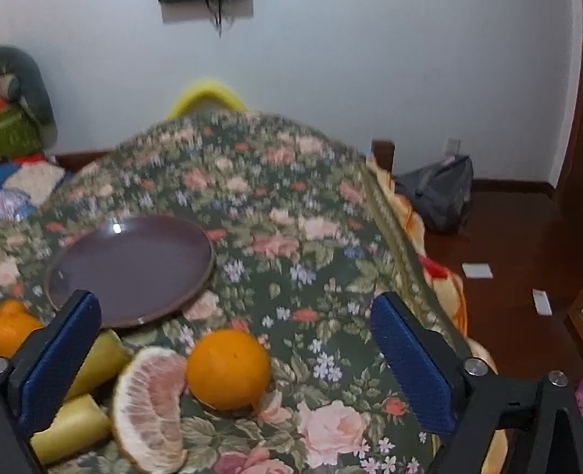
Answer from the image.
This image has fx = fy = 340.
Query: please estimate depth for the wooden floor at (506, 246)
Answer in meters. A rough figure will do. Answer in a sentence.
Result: Seen from the camera, the wooden floor at (506, 246) lies at a depth of 1.40 meters.
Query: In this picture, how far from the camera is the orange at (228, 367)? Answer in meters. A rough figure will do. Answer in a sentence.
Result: Measured from the camera, the orange at (228, 367) is 0.22 meters away.
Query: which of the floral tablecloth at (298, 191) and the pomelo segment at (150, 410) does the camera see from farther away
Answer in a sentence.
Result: Measured from the camera, the farther of the floral tablecloth at (298, 191) and the pomelo segment at (150, 410) is the floral tablecloth.
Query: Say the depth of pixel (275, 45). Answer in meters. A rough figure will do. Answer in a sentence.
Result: Seen from the camera, pixel (275, 45) lies at a depth of 1.31 meters.
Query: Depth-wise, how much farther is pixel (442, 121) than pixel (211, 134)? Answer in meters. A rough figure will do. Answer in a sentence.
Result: The additional distance from the camera to pixel (442, 121), beyond pixel (211, 134), is 0.88 meters.
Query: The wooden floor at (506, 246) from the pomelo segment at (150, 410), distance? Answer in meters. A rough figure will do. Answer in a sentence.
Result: The estimated distance from the pomelo segment at (150, 410) to the wooden floor at (506, 246) is 1.65 meters.
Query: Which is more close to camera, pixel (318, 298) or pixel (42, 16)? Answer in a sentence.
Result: Between pixel (318, 298) and pixel (42, 16), the one closer to the camera is pixel (318, 298).
